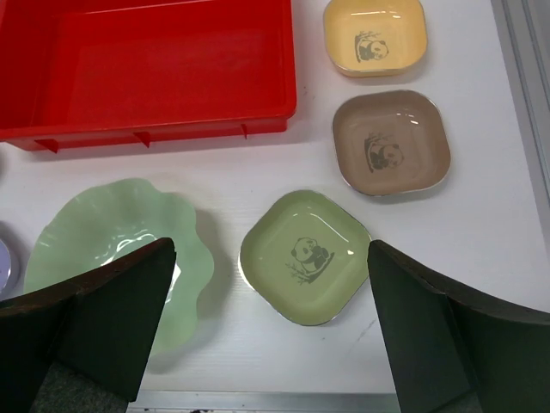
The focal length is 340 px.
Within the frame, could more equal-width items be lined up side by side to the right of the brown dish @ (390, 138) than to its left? No
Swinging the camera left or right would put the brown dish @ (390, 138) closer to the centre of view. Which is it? Right
